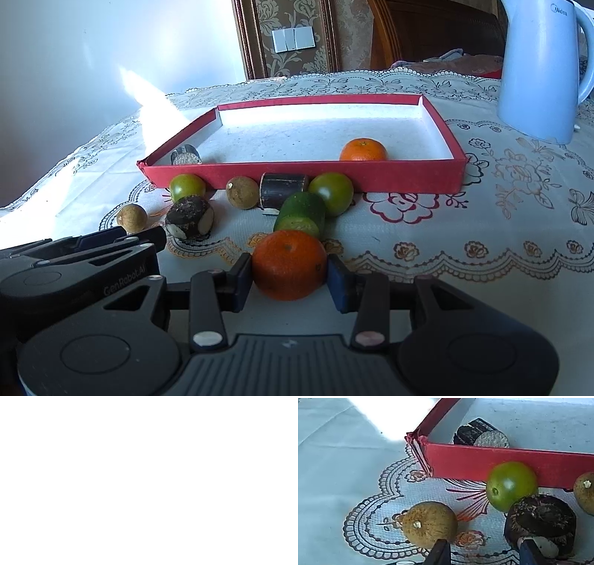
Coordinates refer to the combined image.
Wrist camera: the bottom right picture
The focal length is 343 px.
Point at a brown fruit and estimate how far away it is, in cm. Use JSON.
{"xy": [429, 522], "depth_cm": 18.0}
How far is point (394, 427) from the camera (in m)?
0.335
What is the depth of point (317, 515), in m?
0.213
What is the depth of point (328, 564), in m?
0.175
